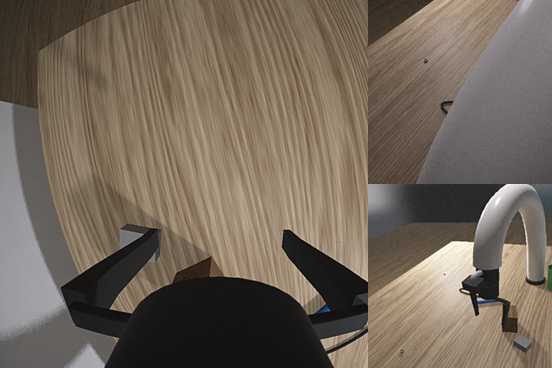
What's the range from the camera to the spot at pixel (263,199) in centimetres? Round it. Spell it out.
Twenty-three centimetres.

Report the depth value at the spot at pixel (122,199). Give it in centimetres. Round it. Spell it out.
Twenty-six centimetres.

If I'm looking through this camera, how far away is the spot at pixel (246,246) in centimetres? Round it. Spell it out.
Twenty-four centimetres.

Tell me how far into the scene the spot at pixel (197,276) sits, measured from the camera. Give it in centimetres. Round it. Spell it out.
Twenty-two centimetres.

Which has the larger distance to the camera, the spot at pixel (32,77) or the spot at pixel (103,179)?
The spot at pixel (32,77).

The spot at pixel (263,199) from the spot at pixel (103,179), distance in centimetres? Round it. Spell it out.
Nineteen centimetres.

